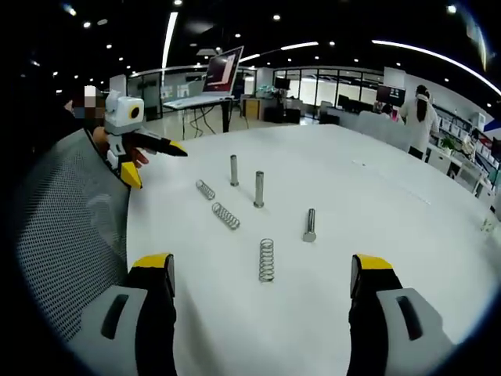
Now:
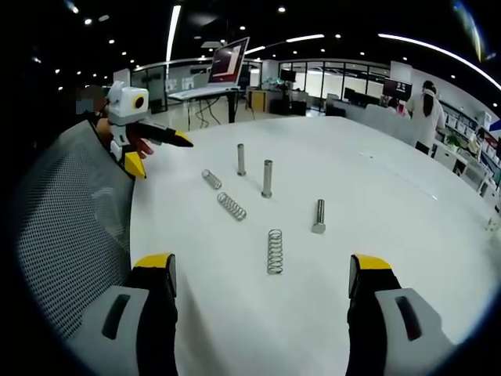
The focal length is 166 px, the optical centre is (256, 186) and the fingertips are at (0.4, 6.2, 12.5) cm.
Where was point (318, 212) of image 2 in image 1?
[309, 221]
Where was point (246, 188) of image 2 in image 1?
[239, 198]
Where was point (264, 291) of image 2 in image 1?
[257, 298]
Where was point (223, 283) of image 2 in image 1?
[218, 291]
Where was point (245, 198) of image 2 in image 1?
[238, 208]
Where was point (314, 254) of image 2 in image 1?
[305, 263]
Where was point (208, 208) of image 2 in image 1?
[203, 218]
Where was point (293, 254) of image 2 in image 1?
[285, 263]
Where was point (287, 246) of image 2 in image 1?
[278, 255]
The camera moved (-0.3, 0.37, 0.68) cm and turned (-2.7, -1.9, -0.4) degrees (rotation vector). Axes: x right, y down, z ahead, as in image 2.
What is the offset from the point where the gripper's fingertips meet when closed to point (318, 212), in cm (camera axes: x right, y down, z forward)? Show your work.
Match in image 1: (309, 221)
Lens distortion: small
Without the rotation = (309, 221) rotated by (2.7, 1.9, 0.4) degrees = (314, 214)
Parallax in x = 314 - 318 = -4 px, too small to triangulate
Estimated depth ~ 21.5 cm
Right of the camera ~ 8.5 cm
Down from the camera ~ 3.7 cm
Offset = (right, down, depth) - fingertips = (8.5, 3.7, 21.5) - (0.4, 6.2, 12.5) = (8.1, -2.5, 9.0) cm
Between the fingers? no
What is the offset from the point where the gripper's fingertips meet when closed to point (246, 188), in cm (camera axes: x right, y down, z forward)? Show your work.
Match in image 1: (239, 198)
Lens distortion: small
Without the rotation = (239, 198) rotated by (2.7, 1.9, 0.4) degrees = (245, 190)
Parallax in y = 190 - 188 = 2 px, too small to triangulate
Estimated depth ~ 27.6 cm
Right of the camera ~ -1.8 cm
Down from the camera ~ 0.4 cm
Offset = (right, down, depth) - fingertips = (-1.8, 0.4, 27.6) - (0.4, 6.2, 12.5) = (-2.2, -5.8, 15.1) cm
Between the fingers? no
